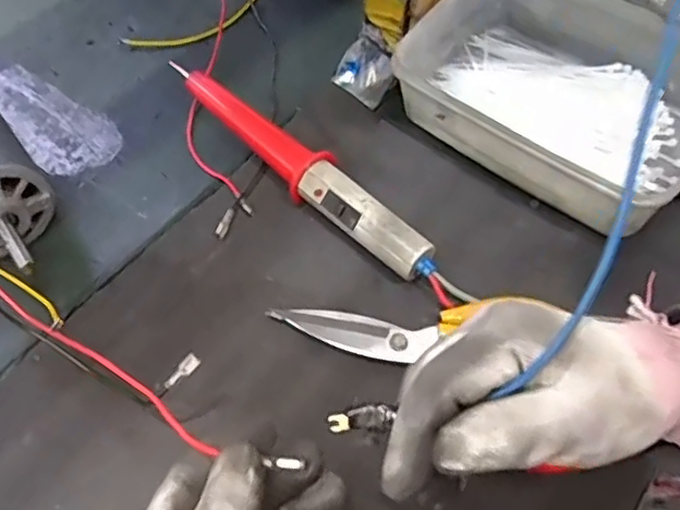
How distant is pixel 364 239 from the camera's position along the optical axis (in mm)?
439

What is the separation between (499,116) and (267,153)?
18.9 cm

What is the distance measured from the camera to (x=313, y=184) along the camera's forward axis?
45.1 centimetres

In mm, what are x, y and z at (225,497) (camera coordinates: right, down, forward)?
(-45, 94, 251)

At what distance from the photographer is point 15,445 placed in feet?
1.243

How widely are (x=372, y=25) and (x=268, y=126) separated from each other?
0.133 metres

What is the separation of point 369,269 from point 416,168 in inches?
4.18

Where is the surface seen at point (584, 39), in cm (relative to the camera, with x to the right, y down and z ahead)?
(20.2, -17.8, 53.2)

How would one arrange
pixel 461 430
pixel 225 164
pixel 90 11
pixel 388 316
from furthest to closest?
pixel 90 11
pixel 225 164
pixel 388 316
pixel 461 430

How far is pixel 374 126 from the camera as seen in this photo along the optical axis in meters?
0.527

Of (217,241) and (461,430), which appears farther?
(217,241)

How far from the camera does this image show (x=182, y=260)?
45.7 centimetres

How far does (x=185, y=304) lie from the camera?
0.432 metres

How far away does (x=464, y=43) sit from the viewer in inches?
22.14

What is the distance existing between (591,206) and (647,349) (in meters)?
0.202

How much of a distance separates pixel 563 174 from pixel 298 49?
27.6 cm

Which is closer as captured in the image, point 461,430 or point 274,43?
point 461,430

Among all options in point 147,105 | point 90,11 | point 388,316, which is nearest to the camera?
point 388,316

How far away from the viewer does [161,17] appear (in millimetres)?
636

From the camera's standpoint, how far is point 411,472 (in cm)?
24.4

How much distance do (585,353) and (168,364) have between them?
0.255 meters

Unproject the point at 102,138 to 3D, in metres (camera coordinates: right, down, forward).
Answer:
(-0.205, -0.100, 0.538)

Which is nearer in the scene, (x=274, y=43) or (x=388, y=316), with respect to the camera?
(x=388, y=316)
